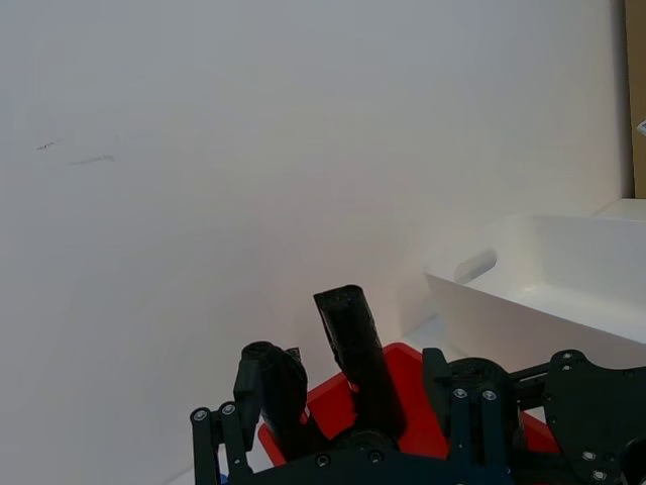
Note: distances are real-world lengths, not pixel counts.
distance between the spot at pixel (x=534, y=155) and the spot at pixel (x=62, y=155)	65 centimetres
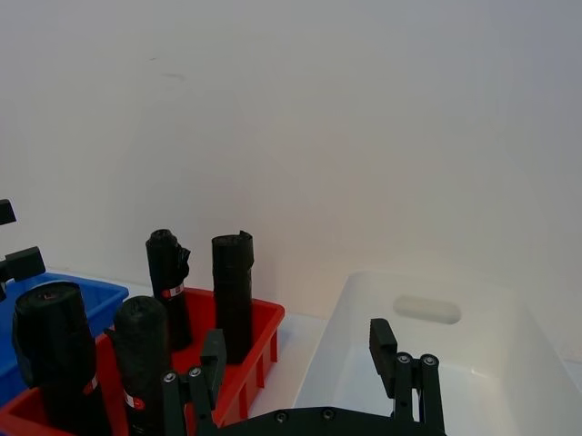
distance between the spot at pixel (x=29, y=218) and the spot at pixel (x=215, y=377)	72 centimetres
